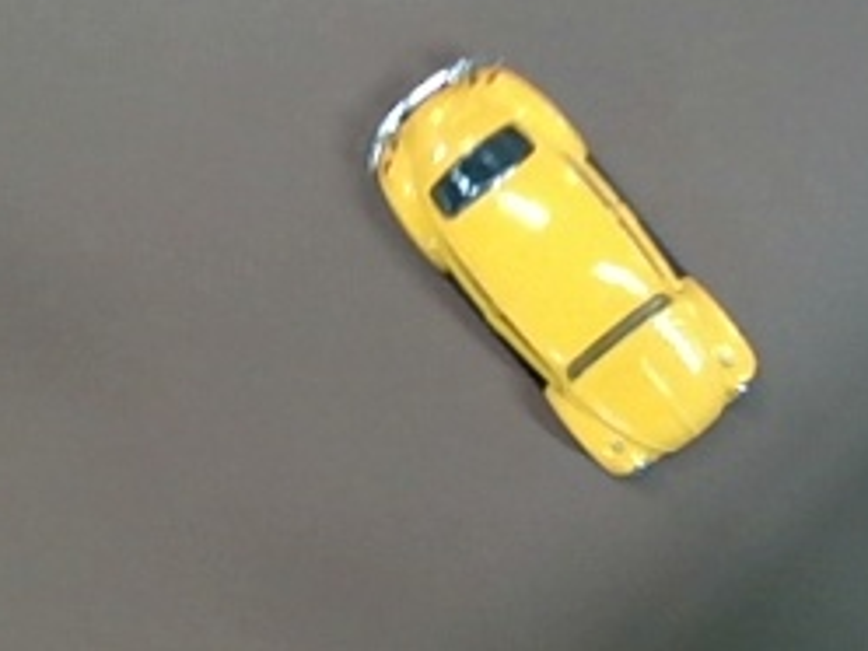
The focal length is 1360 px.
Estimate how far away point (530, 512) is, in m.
0.355
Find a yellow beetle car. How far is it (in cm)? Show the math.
Pixel: (491, 180)
Edge pixels: (413, 88), (698, 434)
Size in pixels = sqrt((698 - 413)^2 + (434 - 88)^2) = 448 px
Real size: about 11.0 cm
Distance = focal length * real size / size in pixels = 1360 * 11.0 / 448 = 33.4 cm
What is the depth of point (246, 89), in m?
0.339
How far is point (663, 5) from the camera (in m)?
0.333
